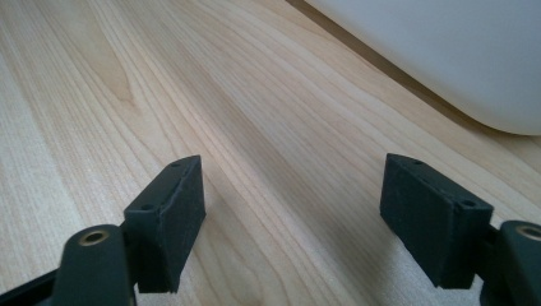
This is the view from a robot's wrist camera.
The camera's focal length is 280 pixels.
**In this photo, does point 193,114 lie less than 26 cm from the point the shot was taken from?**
Yes

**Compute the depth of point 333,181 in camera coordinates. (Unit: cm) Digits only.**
11.1

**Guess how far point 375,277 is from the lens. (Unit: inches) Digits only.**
3.7

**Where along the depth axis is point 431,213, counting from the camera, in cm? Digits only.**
7.0

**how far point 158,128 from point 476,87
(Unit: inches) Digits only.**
5.2

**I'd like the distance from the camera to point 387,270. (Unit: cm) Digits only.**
9.4

